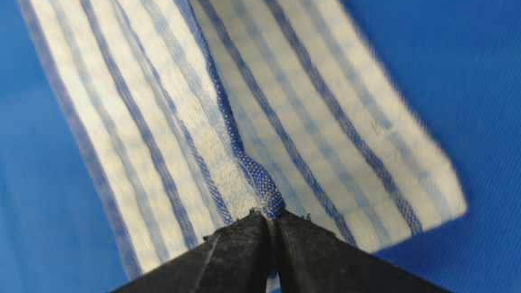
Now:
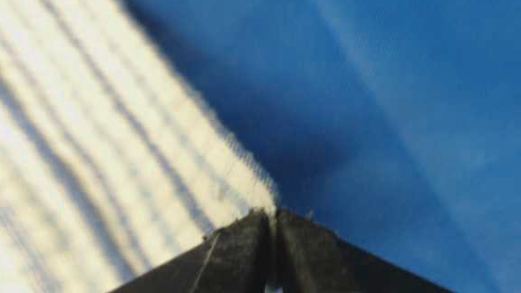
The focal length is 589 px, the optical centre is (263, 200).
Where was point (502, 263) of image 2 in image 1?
out of view
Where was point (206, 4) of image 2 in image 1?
out of view
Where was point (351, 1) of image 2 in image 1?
out of view
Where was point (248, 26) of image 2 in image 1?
out of view
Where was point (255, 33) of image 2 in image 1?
out of view
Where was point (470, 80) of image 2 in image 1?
out of view
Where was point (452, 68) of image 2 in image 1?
out of view
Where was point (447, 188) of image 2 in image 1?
out of view
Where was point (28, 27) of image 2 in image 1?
out of view
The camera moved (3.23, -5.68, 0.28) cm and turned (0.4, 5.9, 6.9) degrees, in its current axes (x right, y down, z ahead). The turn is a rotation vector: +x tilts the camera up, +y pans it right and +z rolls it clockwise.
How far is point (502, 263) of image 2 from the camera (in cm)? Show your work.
Match in image 1: out of view, so can't triangulate
Depth ≈ 23.7 cm
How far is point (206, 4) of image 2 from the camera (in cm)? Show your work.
Match in image 1: out of view, so can't triangulate
Depth ≈ 26.4 cm
